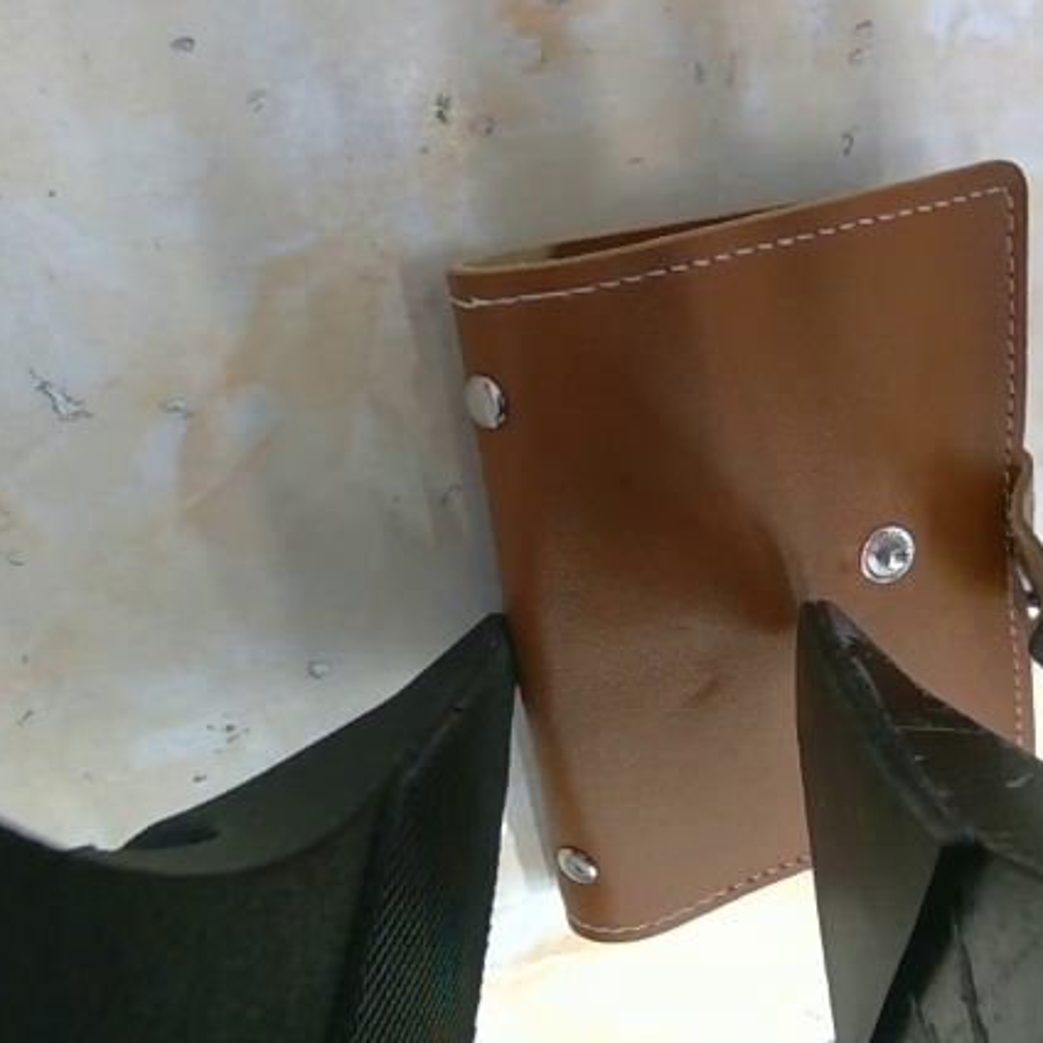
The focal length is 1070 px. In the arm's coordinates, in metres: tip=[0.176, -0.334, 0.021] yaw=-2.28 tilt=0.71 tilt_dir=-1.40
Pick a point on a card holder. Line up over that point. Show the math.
Card holder: pixel (741, 544)
Where the gripper would land: (656, 630)
Offset right in the picture ≈ 0.011 m
Offset up in the picture ≈ 0.013 m
Picture right, in the arm's axes = (cos(yaw), sin(yaw)) = (cos(-2.28), sin(-2.28)) = (-0.651, -0.759)
Picture up, in the arm's axes = (-sin(yaw), cos(yaw)) = (0.759, -0.651)
Move = offset right * picture right + offset up * picture up = 0.011 * (-0.651, -0.759) + 0.013 * (0.759, -0.651) = (0.003, -0.017) m
Target = tip + move = (0.176, -0.334) + (0.003, -0.017) = (0.179, -0.351) m
Distance to move = sqrt(0.003^2 + (-0.017)^2) = 0.017 m
Already lined up (within 0.02 m)? 0.017 < 0.02, so yes
